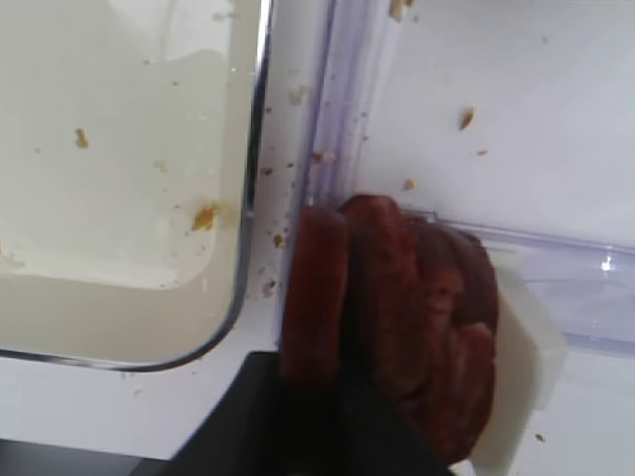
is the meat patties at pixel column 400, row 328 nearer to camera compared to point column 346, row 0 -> Yes
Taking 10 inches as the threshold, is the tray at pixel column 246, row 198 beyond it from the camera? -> No
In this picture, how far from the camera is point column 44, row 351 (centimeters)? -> About 16.6 centimeters.
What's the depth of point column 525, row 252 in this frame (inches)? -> Around 7.0 inches.
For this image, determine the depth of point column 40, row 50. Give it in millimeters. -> Close to 152 millimeters.
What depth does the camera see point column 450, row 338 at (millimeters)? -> I'd estimate 120 millimeters.
